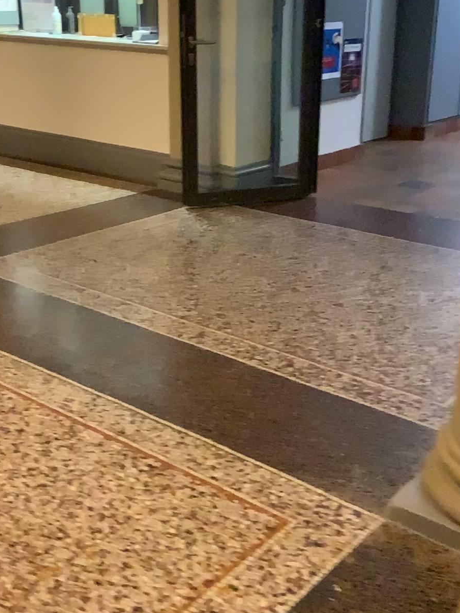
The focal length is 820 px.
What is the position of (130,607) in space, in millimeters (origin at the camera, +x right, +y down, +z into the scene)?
(-230, 697, 1940)

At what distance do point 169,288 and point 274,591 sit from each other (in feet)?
6.95

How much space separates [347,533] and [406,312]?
64.2 inches

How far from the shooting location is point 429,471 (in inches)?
87.0

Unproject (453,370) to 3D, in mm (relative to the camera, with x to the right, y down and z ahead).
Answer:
(817, 233, 3018)

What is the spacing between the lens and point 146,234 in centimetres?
478

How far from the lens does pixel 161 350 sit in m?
3.28

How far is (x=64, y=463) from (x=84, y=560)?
1.54 feet

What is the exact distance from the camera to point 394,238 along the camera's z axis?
478 cm

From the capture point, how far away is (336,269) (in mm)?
4219

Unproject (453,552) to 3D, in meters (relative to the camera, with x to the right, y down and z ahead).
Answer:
(0.57, 0.63, 2.11)

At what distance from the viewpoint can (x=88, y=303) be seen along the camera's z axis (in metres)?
3.73

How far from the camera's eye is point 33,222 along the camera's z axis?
4.94 m

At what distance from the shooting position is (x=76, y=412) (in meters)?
2.80

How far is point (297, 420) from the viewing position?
277cm
